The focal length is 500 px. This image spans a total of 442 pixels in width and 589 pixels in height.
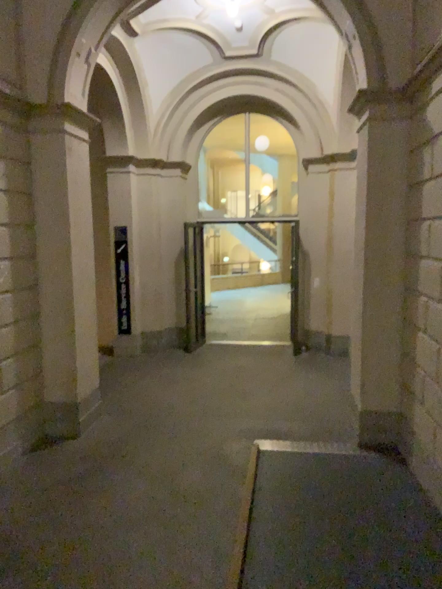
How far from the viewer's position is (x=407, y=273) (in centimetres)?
412

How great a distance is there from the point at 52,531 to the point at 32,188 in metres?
2.80

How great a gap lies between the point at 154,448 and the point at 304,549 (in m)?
2.02

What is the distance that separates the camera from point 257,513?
3.16 m

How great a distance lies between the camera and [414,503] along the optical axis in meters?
3.33

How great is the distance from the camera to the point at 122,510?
137 inches

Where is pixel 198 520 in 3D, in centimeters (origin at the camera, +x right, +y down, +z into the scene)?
(-16, 154, 336)

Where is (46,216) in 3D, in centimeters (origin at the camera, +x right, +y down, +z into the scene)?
(-160, -70, 451)

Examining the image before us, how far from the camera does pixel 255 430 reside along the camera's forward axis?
4.91 m

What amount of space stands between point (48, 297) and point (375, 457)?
127 inches

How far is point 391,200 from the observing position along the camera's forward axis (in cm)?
416

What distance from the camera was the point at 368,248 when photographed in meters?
4.31

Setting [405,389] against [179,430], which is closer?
[405,389]

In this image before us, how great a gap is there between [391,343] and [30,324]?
3240 millimetres

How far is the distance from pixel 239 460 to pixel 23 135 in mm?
3378

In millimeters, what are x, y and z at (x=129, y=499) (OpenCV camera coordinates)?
(-680, 1511, 3623)

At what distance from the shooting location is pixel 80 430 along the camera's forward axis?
15.8 feet

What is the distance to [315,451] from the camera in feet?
14.4

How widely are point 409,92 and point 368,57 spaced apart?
0.65 metres

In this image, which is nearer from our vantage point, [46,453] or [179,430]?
[46,453]
